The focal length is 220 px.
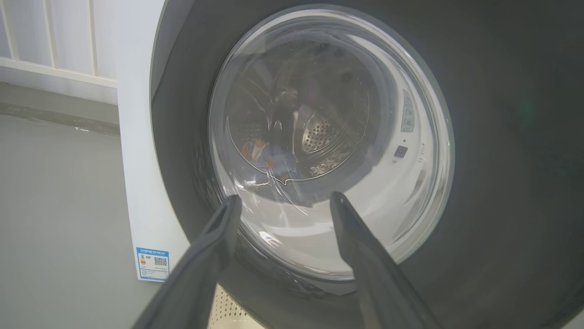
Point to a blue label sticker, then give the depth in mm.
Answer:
[153, 264], 467 mm

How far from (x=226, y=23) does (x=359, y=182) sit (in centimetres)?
35.0

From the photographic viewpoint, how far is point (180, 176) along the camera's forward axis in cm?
34.4

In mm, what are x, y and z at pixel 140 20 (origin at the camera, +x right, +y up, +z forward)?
(-194, 179, 274)

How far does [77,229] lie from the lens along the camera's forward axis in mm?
567

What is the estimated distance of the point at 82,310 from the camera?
0.413 m

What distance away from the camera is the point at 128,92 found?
312 mm

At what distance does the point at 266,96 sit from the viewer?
368 mm

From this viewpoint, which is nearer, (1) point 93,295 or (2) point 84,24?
(1) point 93,295

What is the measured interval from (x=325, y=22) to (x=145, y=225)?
0.469 metres

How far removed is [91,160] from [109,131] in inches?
9.05

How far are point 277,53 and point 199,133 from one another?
0.546ft

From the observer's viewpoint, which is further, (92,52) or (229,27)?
(92,52)

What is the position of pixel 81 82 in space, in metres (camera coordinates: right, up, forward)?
(-0.979, 0.361, 0.987)

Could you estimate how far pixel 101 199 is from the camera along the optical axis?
677mm

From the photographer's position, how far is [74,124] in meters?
0.953

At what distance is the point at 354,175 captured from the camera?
44.2cm

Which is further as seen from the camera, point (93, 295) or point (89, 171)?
point (89, 171)
